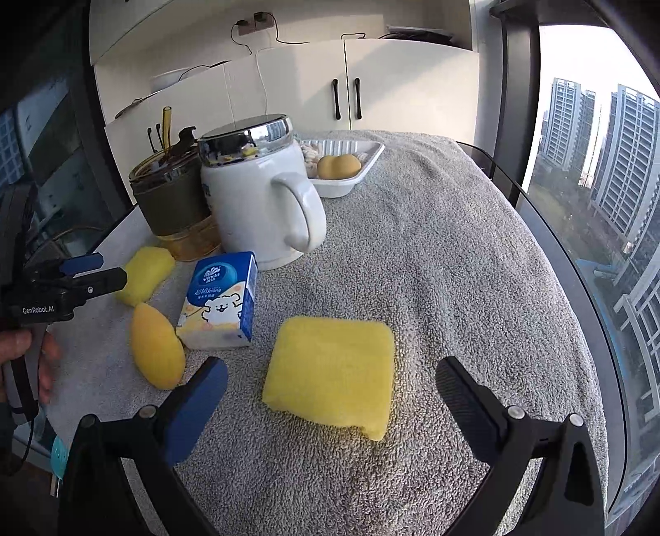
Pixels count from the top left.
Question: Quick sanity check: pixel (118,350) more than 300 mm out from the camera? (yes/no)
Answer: no

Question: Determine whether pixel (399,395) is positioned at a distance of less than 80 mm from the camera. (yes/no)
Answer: no

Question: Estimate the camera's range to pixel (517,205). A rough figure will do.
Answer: 291 mm

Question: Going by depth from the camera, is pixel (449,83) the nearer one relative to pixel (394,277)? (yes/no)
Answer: no

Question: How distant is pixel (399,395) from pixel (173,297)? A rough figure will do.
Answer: 206 mm

